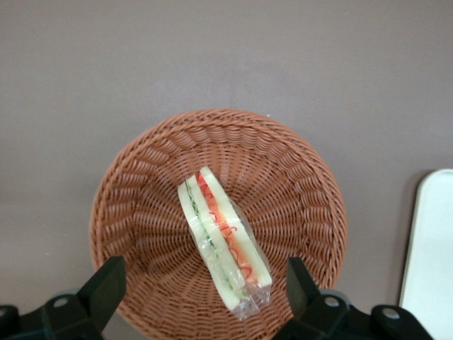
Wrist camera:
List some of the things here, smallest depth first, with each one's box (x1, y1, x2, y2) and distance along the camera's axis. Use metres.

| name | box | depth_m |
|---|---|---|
| wrapped sandwich | [178, 166, 272, 319] | 0.248 |
| brown wicker basket | [90, 109, 346, 340] | 0.351 |
| white plastic tray | [400, 169, 453, 340] | 0.385 |

